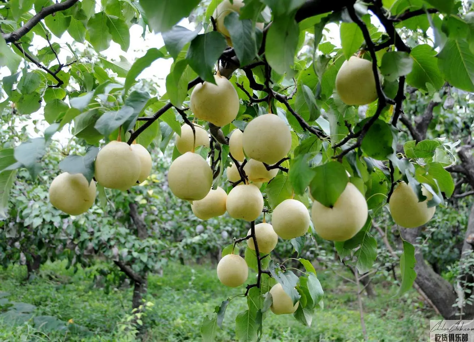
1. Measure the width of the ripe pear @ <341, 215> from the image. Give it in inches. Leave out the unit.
2.9
